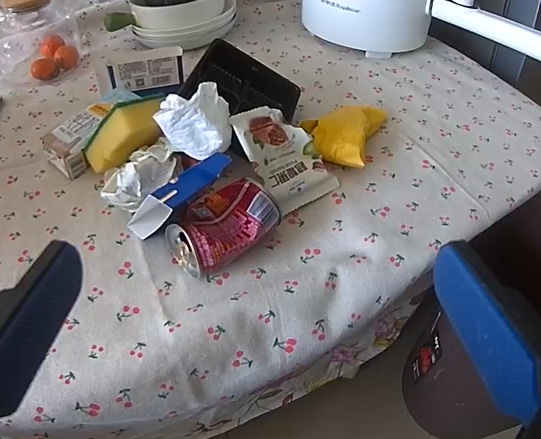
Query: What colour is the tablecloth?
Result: White with red cherries
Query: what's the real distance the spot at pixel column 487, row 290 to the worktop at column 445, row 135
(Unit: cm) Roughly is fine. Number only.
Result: 41
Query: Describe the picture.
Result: A pile of rubbish and small household items lies on a table with a cherry-print cloth, with the gripper's blue-edged jaws at either side.
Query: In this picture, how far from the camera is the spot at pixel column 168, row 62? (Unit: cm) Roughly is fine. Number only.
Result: 46
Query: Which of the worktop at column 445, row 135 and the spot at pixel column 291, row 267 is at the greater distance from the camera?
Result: worktop at column 445, row 135
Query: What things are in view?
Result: There is a drink can, a sponge, crumpled tissues, small boxes, food wrappers, a black tray, stacked dishes, a glass jar, a white appliance and a bin.
